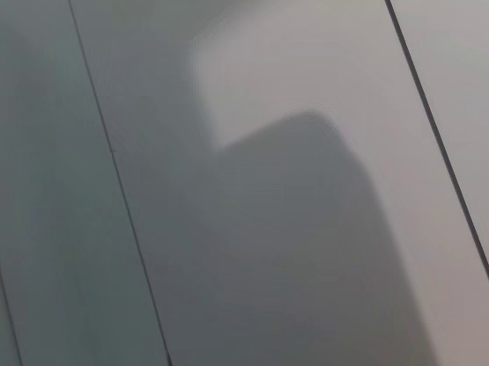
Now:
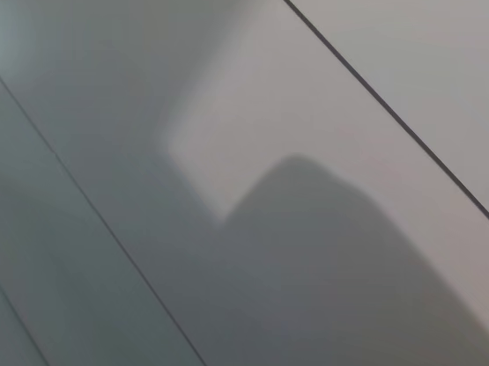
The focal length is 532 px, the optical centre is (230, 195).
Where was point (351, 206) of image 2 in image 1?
[349, 178]
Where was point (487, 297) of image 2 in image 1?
[439, 304]
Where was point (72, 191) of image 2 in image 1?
[79, 68]
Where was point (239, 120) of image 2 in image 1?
[274, 57]
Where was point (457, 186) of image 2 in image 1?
[456, 193]
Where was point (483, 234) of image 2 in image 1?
[460, 246]
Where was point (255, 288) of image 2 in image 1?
[225, 223]
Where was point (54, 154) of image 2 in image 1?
[74, 24]
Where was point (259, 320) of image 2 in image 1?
[216, 254]
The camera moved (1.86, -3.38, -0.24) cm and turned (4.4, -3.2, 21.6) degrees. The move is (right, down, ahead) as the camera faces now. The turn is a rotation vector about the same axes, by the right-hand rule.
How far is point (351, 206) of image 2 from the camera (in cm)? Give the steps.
Match in image 1: (349, 178)
Lens distortion: small
Without the rotation = (349, 178) rotated by (-4.4, 3.2, -21.6) degrees = (372, 169)
Parallax in y = 169 - 206 = -37 px
Pixels from centre = 169 - 195 = -26 px
Depth = (focal length × move down - pixels from centre × move ahead) / parallax = (532 × (-3.38) - (-26) × (-0.24)) / (-37) = (-1798.16 - 6.24) / (-37) = -1804.4 / (-37) = 48.8 cm
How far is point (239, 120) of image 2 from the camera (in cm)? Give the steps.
Match in image 1: (274, 57)
Lens distortion: small
Without the rotation = (274, 57) rotated by (-4.4, 3.2, -21.6) degrees = (257, 87)
Parallax in y = 87 - 120 = -33 px
Pixels from centre = 87 - 195 = -108 px
Depth = (focal length × move down - pixels from centre × move ahead) / parallax = (532 × (-3.38) - (-108) × (-0.24)) / (-33) = (-1798.16 - 25.92) / (-33) = -1824.08 / (-33) = 55.3 cm
